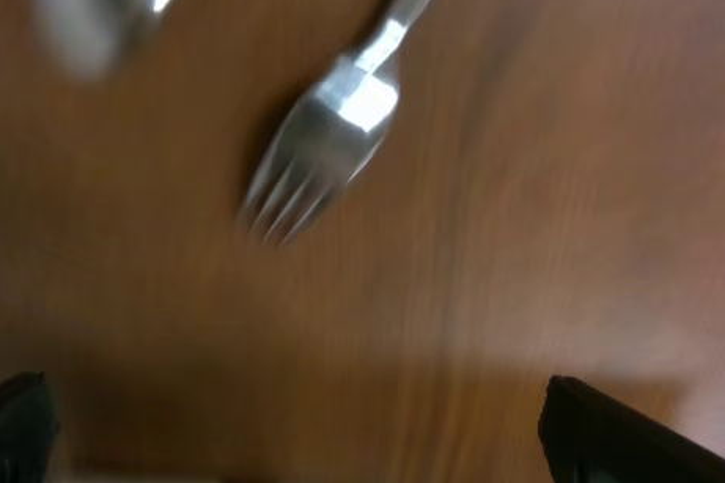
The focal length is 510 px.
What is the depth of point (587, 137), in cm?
15.6
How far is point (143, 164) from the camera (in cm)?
17.0
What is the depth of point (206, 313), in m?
0.194
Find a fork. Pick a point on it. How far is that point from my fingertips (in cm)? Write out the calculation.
Where the fingertips would meet: pixel (291, 399), depth ≈ 9.5 cm
Fork: pixel (334, 129), depth ≈ 16.0 cm
Forward = object depth - fingertip depth = 16.0 - 9.5 = 6.5 cm
Right of the fingertips ≈ 1.3 cm
Down from the fingertips ≈ -6.1 cm
Distance = sqrt(forward^2 + right^2 + down^2) = sqrt(6.5^2 + 1.3^2 + (-6.1)^2) = 9.0 cm
